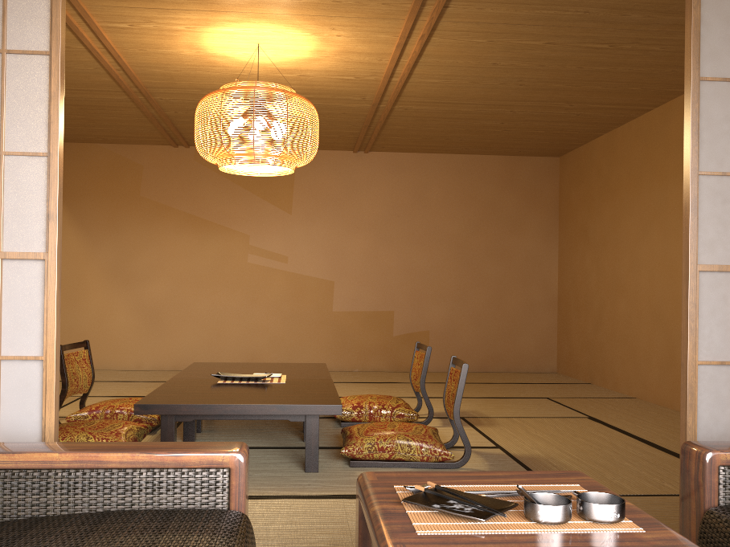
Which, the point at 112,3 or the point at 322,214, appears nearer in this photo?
the point at 112,3

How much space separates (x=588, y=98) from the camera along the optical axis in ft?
19.1

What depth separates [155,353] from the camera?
784cm

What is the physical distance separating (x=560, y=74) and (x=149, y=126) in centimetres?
396

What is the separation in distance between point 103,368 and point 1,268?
613 cm

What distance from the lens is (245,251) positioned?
26.1 feet

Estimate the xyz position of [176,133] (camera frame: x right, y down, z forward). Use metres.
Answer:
(-1.91, -1.41, 7.21)

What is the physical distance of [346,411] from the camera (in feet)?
15.4

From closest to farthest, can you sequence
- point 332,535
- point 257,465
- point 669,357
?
point 332,535 < point 257,465 < point 669,357

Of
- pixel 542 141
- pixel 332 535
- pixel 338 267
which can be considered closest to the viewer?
pixel 332 535

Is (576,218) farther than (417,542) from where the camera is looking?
Yes

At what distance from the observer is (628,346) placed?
21.4ft

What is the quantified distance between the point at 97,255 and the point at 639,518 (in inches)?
291

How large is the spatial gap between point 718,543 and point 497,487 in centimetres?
60

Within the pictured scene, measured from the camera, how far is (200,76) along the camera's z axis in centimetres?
535

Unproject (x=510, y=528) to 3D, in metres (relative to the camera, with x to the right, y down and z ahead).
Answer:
(0.25, 0.44, 1.23)

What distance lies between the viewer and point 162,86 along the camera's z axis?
5.61 metres

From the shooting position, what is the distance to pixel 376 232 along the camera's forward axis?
319 inches

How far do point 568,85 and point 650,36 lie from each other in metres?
1.07

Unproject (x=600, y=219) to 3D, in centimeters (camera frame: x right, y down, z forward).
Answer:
(235, -54, 716)

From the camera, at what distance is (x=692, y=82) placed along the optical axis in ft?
7.32

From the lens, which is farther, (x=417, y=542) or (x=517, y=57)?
(x=517, y=57)

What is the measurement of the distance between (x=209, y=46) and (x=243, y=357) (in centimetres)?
408
